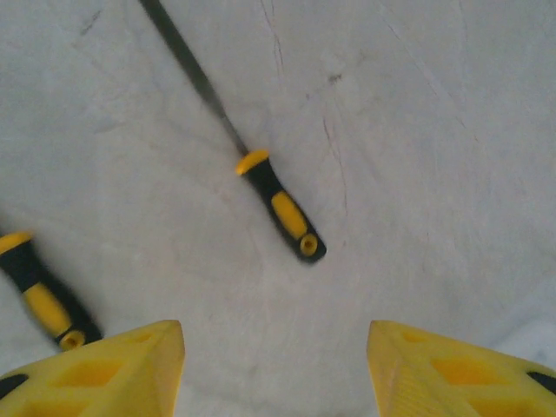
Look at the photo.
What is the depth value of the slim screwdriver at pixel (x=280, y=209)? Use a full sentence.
The estimated depth of the slim screwdriver at pixel (x=280, y=209) from the camera is 15.7 cm.
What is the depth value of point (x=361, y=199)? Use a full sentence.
The estimated depth of point (x=361, y=199) from the camera is 18.4 cm.
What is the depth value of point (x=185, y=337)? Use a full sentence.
The estimated depth of point (x=185, y=337) from the camera is 16.7 cm.
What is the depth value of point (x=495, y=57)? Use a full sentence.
The estimated depth of point (x=495, y=57) from the camera is 19.7 cm.
